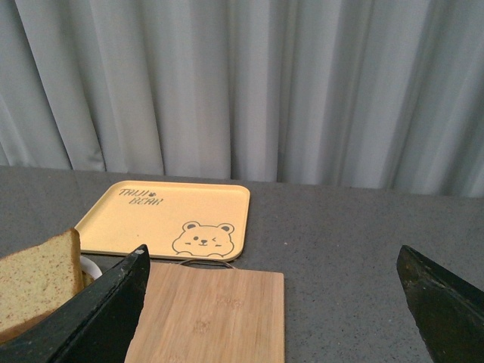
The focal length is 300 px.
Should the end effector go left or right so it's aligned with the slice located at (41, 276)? Left
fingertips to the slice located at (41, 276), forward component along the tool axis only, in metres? 0.182m
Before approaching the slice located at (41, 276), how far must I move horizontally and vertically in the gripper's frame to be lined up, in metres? Left: 0.253m / down: 0.208m
